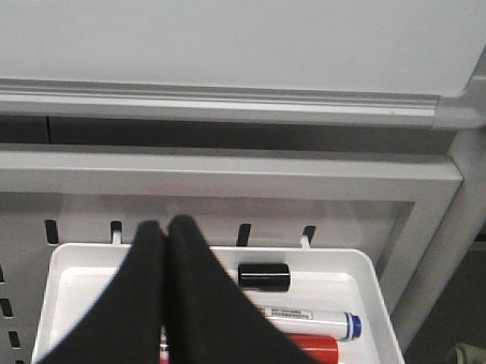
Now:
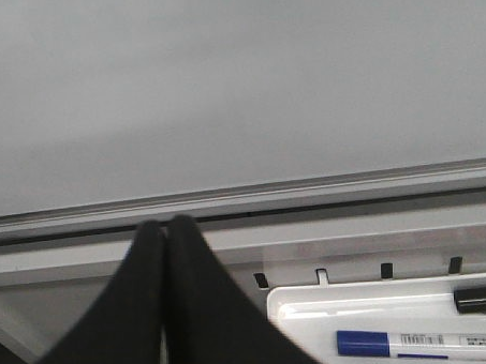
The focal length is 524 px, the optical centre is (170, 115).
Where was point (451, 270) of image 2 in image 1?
[239, 242]
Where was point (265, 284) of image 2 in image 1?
[55, 237]
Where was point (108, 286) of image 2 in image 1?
on the gripper
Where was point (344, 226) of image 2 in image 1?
[149, 167]
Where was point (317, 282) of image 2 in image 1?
[109, 240]
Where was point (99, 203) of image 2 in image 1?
out of view
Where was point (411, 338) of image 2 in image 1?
hidden
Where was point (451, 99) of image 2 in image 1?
[267, 27]
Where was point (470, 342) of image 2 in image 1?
hidden
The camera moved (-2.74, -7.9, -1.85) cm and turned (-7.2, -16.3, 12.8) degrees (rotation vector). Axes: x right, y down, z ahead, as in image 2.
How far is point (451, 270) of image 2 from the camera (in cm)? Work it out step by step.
In image 1: (239, 242)
Lens distortion: small
Corrected for the turn = (239, 242) rotated by (7.2, 16.3, -12.8) degrees = (419, 145)
Shift in y = 145 − 270 = -125 px
Pixels from centre = 145 − 115 = 30 px
Depth = (focal length × move down − pixels from centre × move ahead) / shift = (524 × (-7.9) − 30 × (-1.85)) / (-125) = (-4139.6 − (-55.5)) / (-125) = -4084.1 / (-125) = 32.7 cm
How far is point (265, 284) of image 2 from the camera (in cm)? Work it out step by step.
In image 1: (55, 237)
Lens distortion: small
Corrected for the turn = (55, 237) rotated by (7.2, 16.3, -12.8) degrees = (227, 173)
Shift in y = 173 − 284 = -111 px
Pixels from centre = 173 − 115 = 58 px
Depth = (focal length × move down − pixels from centre × move ahead) / shift = (524 × (-7.9) − 58 × (-1.85)) / (-111) = (-4139.6 − (-107.3)) / (-111) = -4032.3 / (-111) = 36.3 cm
